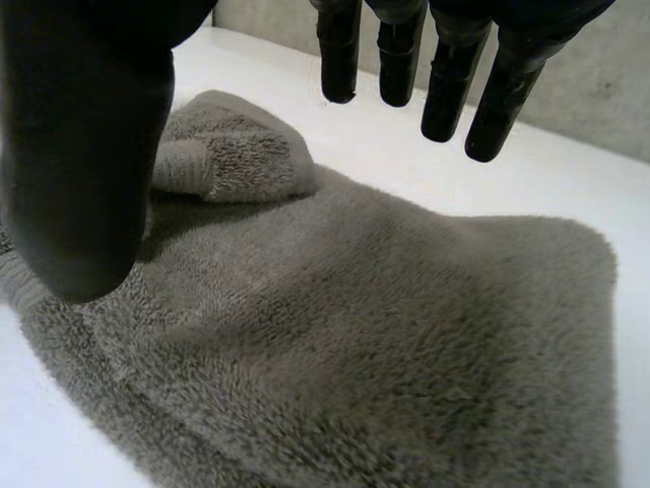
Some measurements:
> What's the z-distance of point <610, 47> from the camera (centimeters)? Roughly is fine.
51 centimetres
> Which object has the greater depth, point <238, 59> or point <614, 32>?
point <238, 59>
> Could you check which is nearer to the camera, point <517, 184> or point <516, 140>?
point <517, 184>
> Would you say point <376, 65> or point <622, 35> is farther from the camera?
point <376, 65>
